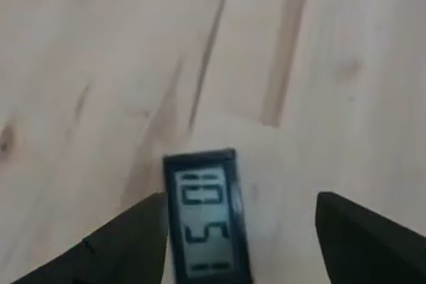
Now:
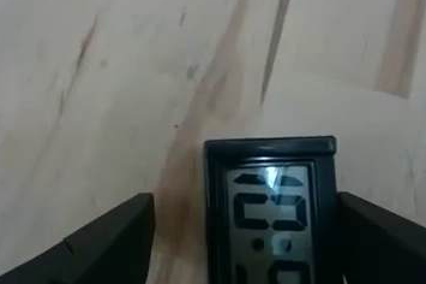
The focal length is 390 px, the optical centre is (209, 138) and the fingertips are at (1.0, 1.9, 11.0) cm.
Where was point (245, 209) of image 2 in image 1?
[188, 193]
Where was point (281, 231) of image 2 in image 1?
[209, 205]
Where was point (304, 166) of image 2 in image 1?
[219, 167]
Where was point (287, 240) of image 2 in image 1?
[213, 210]
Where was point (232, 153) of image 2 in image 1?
[179, 161]
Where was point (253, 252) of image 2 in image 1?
[194, 218]
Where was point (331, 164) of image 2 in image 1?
[234, 165]
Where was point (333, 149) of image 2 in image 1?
[234, 156]
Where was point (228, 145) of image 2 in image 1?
[174, 156]
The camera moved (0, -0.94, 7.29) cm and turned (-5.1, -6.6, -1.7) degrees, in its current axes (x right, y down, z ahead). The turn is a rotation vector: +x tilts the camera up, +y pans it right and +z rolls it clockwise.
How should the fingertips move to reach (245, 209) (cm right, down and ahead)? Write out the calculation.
Match in image 1: (188, 193)
Lens distortion: small
Corrected for the turn = (188, 193) rotated by (5.1, 6.6, 1.7) degrees = (232, 158)
Parallax in y = 158 - 209 = -51 px
Pixels from centre = 158 - 138 = 20 px
Depth = (focal length · move down - pixels from centre · move ahead) / parallax = (390 · (-0.94) - 20 · 7.29) / (-51) = (-366.6 - 145.8) / (-51) = -512.4 / (-51) = 10.0 cm
Right of the camera = (x - centre x) · depth / focal length = (245 - 209) · 10.0 / 390 = 0.9 cm
Down from the camera = (y - centre y) · depth / focal length = (209 - 138) · 10.0 / 390 = 1.8 cm
Offset = (right, down, depth) - fingertips = (0.9, 1.8, 10.0) - (1.0, 1.9, 11.0) = (-0.1, -0.1, -1.0) cm
Between the fingers? yes
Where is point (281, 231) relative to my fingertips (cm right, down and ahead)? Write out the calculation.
Match in image 1: (209, 205)
Lens distortion: small
Corrected for the turn = (209, 205) rotated by (5.1, 6.6, 1.7) degrees = (252, 171)
Parallax in y = 171 - 231 = -60 px
Pixels from centre = 171 - 138 = 33 px
Depth = (focal length · move down - pixels from centre · move ahead) / parallax = (390 · (-0.94) - 33 · 7.29) / (-60) = (-366.6 - 240.57) / (-60) = -607.17 / (-60) = 10.1 cm
Right of the camera = (x - centre x) · depth / focal length = (281 - 209) · 10.1 / 390 = 1.9 cm
Down from the camera = (y - centre y) · depth / focal length = (231 - 138) · 10.1 / 390 = 2.4 cm
Offset = (right, down, depth) - fingertips = (1.9, 2.4, 10.1) - (1.0, 1.9, 11.0) = (0.9, 0.5, -0.9) cm
Between the fingers? yes
